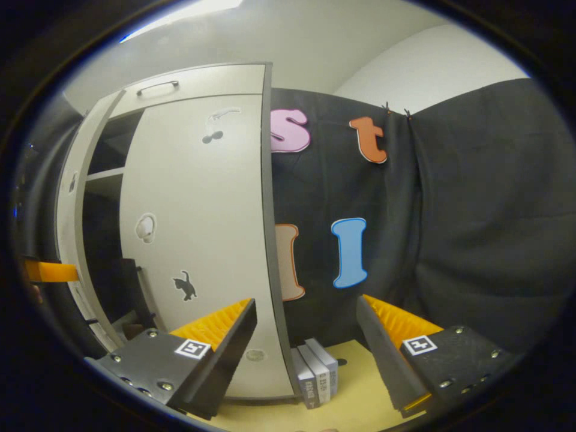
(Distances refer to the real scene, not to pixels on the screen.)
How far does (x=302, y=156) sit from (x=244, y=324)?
641 mm

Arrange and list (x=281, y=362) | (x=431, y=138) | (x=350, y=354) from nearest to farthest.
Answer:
(x=281, y=362) < (x=350, y=354) < (x=431, y=138)

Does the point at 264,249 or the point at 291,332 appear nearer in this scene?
the point at 264,249

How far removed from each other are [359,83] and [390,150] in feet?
5.503

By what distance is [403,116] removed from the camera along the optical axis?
842 mm

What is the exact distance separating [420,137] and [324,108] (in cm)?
55.0

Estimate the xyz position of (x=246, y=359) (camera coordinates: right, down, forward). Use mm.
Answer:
(-81, 288, 245)

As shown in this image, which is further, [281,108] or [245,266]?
[281,108]

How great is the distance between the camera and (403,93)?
3.388ft

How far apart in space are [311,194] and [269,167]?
377 mm

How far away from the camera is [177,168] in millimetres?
255

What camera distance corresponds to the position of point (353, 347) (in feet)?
1.983

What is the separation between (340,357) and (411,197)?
82.8cm

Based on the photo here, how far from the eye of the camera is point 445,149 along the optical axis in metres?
0.625

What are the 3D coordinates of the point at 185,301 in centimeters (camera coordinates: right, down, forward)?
(-16.0, 14.5, 23.5)

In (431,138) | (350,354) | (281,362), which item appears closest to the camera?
(281,362)

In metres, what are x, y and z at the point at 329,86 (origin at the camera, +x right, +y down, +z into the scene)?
(0.499, -1.982, 1.975)

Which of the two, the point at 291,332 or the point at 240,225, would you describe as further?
the point at 291,332

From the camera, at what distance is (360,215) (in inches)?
26.58

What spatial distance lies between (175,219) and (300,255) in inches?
17.77

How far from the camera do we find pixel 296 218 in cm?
63.1

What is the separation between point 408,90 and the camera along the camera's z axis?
0.976 metres

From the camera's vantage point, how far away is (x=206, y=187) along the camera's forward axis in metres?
0.263
